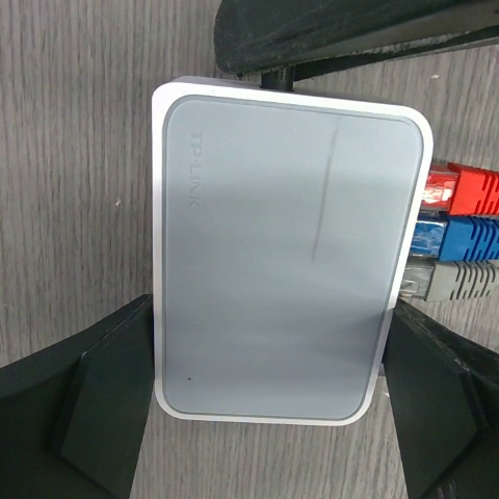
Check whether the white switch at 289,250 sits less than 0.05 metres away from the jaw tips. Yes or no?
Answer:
Yes
